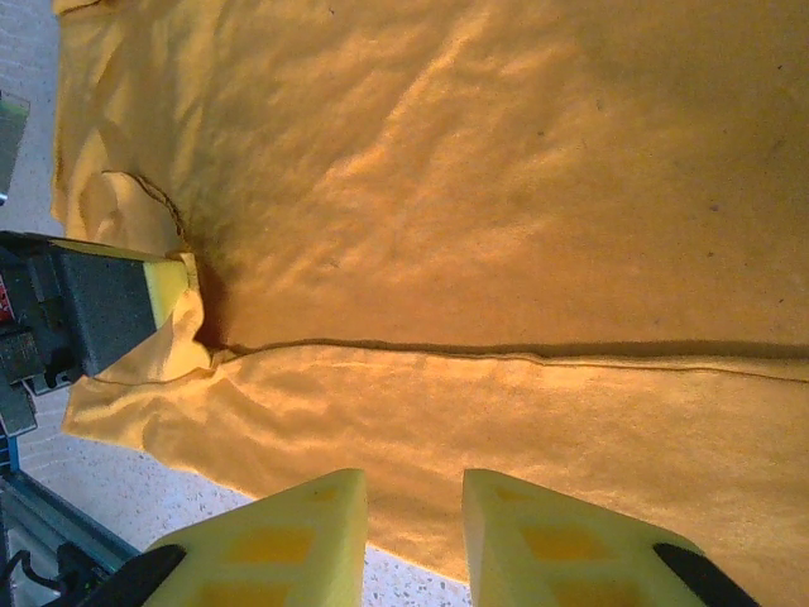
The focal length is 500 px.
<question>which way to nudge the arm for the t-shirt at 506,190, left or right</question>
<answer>Right, no doubt.</answer>
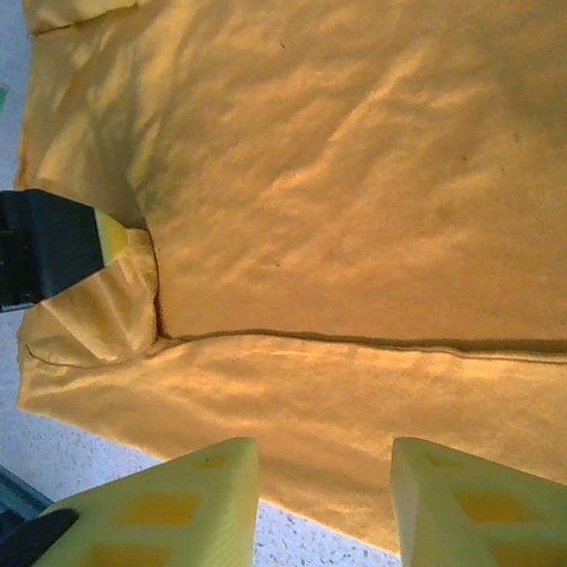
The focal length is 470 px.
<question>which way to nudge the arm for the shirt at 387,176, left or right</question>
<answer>Right, no doubt.</answer>
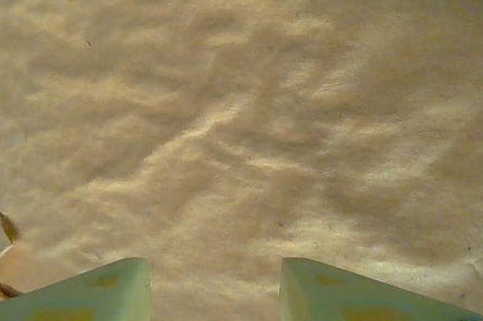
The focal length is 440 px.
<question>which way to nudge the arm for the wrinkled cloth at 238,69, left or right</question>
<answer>Right, no doubt.</answer>
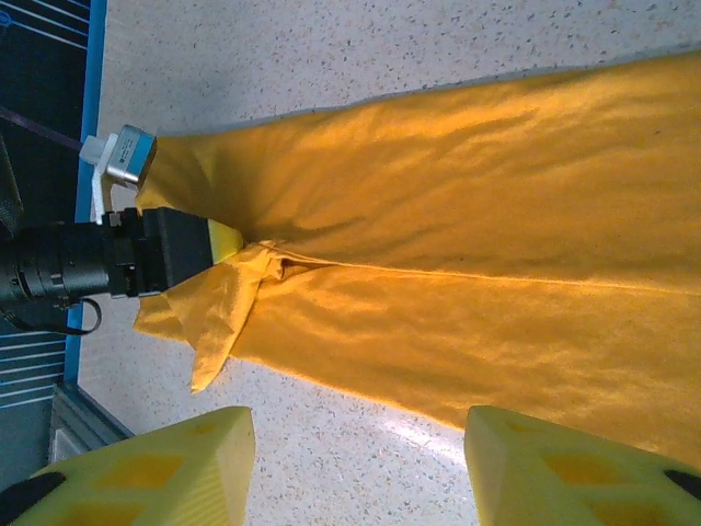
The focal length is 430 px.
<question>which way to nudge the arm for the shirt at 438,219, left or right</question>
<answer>Right, no doubt.</answer>
